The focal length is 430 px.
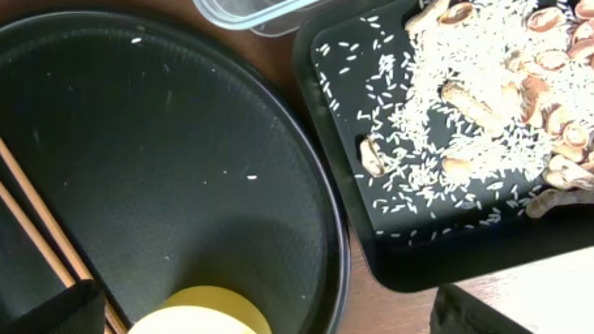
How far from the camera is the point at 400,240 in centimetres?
31.6

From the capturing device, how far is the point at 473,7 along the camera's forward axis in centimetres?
26.4

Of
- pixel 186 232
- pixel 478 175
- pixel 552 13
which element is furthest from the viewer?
pixel 186 232

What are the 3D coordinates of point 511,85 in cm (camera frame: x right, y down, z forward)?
(13.5, -5.2, 27.6)

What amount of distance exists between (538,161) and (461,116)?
0.06m

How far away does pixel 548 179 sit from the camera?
0.958 feet

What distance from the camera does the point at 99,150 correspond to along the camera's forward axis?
30.8cm

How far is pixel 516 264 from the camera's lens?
0.27 meters

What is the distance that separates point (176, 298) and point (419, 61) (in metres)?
0.24

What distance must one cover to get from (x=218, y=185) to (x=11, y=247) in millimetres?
193

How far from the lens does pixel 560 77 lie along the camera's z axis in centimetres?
27.3

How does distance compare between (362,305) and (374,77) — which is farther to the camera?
(362,305)

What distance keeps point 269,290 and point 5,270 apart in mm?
229

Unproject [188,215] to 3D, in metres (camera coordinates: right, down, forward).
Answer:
(-0.083, 0.037, 0.319)

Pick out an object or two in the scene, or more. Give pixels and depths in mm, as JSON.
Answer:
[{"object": "round tray", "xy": [179, 111], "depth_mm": 294}, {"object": "chopsticks", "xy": [39, 206], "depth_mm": 324}, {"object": "black rectangular tray", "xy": [374, 228], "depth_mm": 314}]

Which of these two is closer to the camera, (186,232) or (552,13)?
(552,13)

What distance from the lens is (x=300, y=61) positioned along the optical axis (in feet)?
0.92

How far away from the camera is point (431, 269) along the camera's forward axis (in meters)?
0.30
